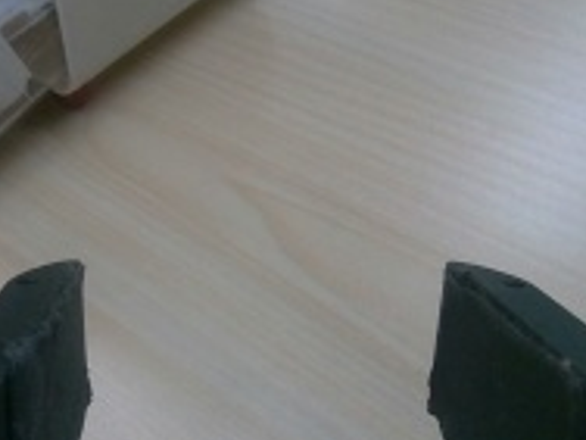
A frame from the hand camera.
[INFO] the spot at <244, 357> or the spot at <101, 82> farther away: The spot at <101, 82>.
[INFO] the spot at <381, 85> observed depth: 11.3in.
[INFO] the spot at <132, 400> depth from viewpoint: 6.9in.
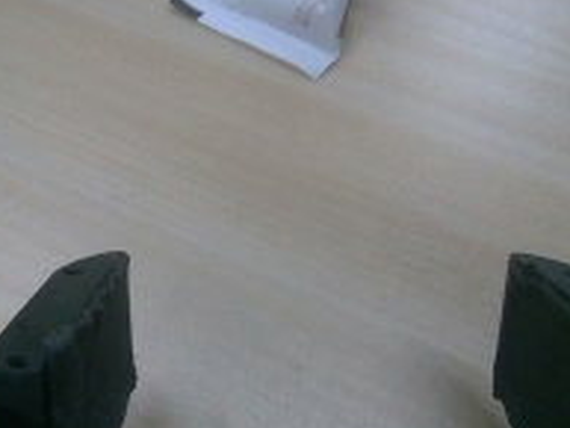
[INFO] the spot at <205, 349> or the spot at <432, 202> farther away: The spot at <432, 202>.
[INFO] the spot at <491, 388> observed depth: 4.5in.
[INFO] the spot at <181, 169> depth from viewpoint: 5.6in.
